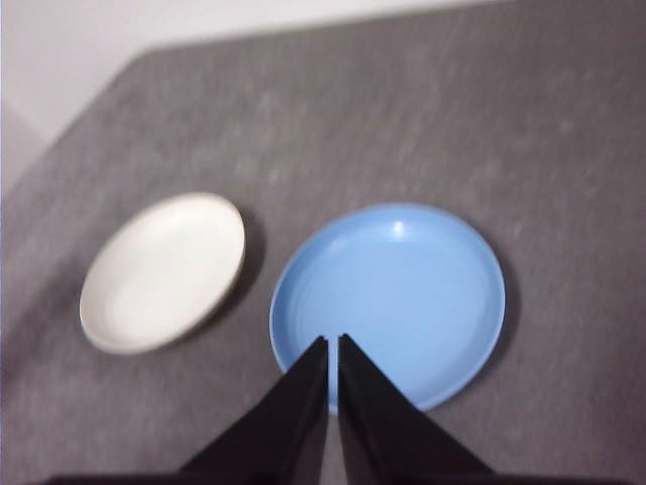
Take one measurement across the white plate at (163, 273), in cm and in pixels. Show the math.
True size ≈ 19.7 cm
Edge pixels: (92, 343), (232, 204)
Apparent size = √((232 − 92)² + (343 − 204)²) = 197 px
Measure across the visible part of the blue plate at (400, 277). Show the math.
True size ≈ 19.7 cm
Edge pixels: (270, 310), (503, 304)
Apparent size = √((503 − 270)² + (310 − 304)²) = 233 px
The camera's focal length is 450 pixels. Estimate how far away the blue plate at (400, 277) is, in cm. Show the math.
Depth = focal length × true size ÷ apparent size = 450 × 19.7 ÷ 233 = 38.0 cm
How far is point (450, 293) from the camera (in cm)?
38.1
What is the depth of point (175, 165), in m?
0.638
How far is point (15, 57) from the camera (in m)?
0.877
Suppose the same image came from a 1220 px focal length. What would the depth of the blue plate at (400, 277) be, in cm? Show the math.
Depth = focal length × true size ÷ apparent size = 1220 × 19.7 ÷ 233 = 103.2 cm
